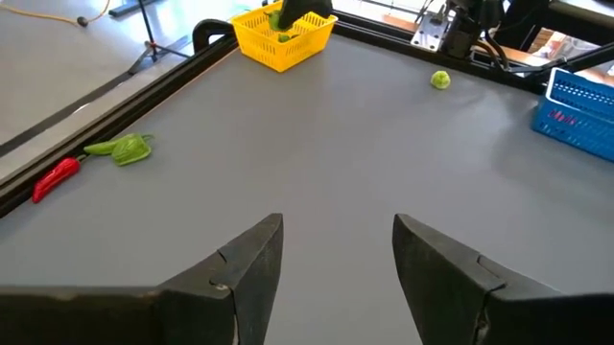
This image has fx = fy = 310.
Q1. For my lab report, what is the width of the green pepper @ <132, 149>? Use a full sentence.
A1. The real width of the green pepper @ <132, 149> is roughly 0.038 meters.

